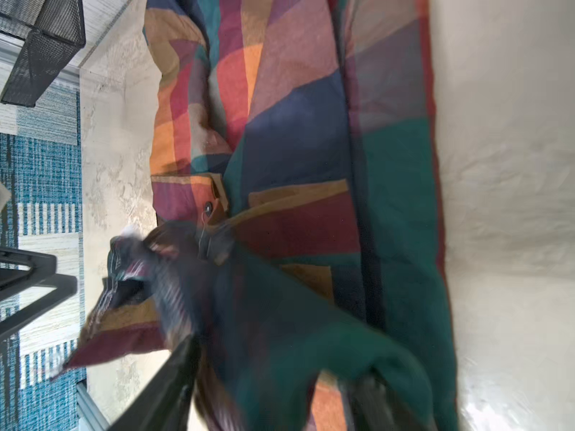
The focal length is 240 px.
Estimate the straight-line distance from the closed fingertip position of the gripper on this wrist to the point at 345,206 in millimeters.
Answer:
86

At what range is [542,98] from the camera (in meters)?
0.122

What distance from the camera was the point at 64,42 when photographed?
25.4cm

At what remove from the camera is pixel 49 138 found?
53.6 centimetres

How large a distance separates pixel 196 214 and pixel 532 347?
225 millimetres

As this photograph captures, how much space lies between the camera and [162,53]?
9.97 inches

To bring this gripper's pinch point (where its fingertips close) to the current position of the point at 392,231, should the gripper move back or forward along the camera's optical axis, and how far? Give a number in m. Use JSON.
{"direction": "forward", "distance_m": 0.050}

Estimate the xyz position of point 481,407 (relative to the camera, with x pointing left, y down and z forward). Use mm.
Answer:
(-101, 95, 138)

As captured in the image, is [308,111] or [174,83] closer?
[308,111]

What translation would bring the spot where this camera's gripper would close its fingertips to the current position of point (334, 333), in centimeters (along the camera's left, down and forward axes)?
(-2.6, -1.0, -0.6)

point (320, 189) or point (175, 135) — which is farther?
point (175, 135)

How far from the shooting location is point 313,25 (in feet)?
0.526

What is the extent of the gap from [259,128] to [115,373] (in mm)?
510

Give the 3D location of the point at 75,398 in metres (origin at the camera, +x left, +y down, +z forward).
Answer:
(0.545, 0.440, 0.579)

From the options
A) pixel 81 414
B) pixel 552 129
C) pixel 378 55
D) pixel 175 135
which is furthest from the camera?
pixel 81 414

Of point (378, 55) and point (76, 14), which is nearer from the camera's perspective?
point (378, 55)

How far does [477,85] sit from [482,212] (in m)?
0.062

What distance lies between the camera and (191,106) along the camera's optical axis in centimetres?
22.8

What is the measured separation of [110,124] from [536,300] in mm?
564

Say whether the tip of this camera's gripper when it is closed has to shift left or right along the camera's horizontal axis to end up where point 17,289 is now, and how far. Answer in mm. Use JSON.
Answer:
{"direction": "left", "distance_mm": 176}

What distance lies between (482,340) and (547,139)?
9.7 centimetres

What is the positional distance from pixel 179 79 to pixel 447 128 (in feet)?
0.788

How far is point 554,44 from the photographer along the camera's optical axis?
0.119m

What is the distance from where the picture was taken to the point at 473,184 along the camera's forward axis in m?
0.137

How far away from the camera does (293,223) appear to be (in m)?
0.156

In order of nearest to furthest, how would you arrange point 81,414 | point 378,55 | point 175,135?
1. point 378,55
2. point 175,135
3. point 81,414

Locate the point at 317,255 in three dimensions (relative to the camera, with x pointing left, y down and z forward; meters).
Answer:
(-0.018, 0.023, 0.152)
